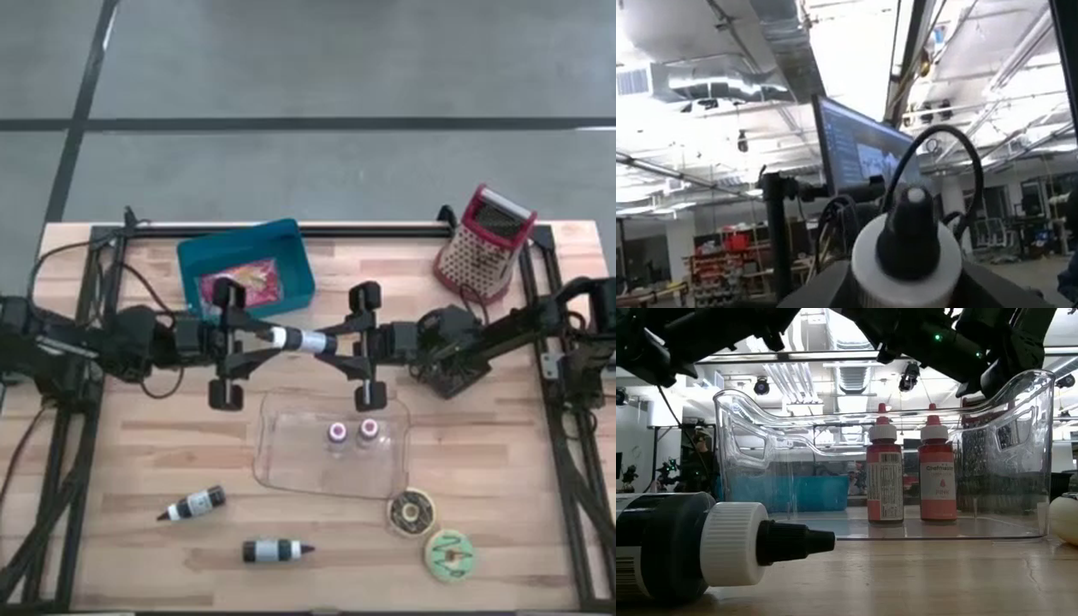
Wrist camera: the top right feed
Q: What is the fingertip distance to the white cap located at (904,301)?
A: 1.4 centimetres.
